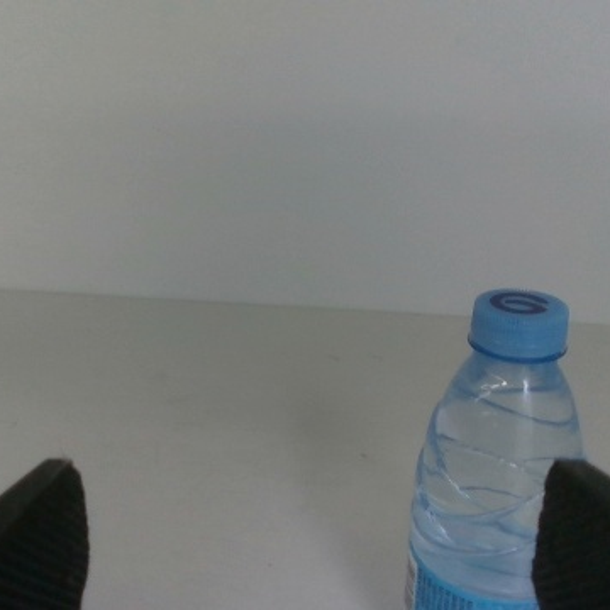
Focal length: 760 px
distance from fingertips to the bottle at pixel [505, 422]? The gap between the jaw tips and the bottle at pixel [505, 422] is about 147 mm.
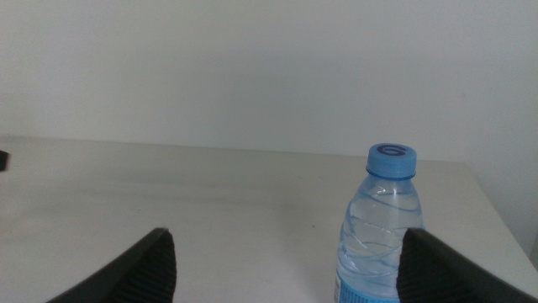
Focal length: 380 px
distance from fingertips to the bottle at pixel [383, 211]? The gap between the jaw tips and the bottle at pixel [383, 211] is about 147 mm.
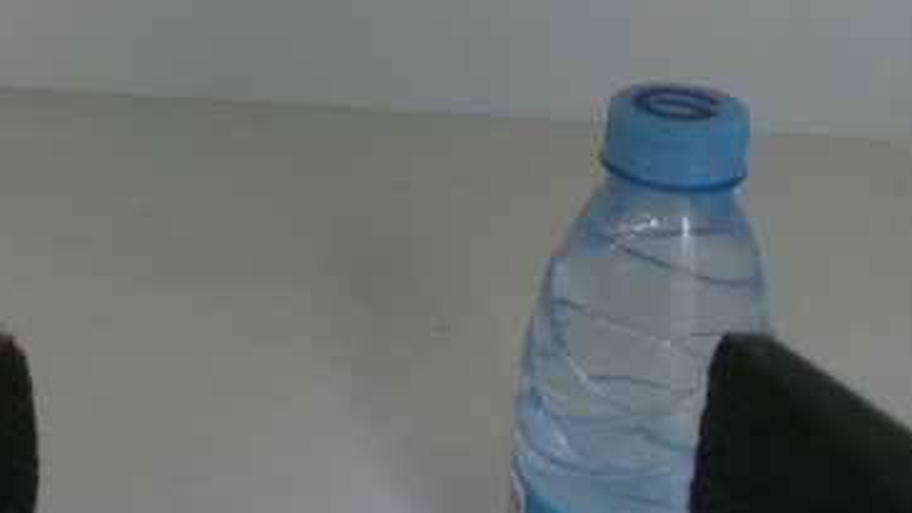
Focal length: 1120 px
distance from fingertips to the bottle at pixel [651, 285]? The gap between the jaw tips and the bottle at pixel [651, 285] is about 147 mm.
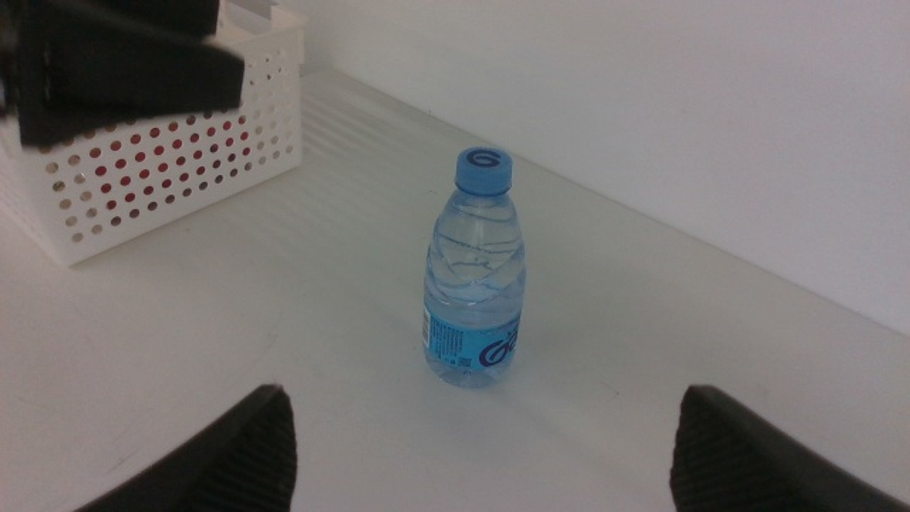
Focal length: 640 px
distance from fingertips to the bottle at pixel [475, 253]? The gap between the jaw tips and the bottle at pixel [475, 253] is about 253 mm.
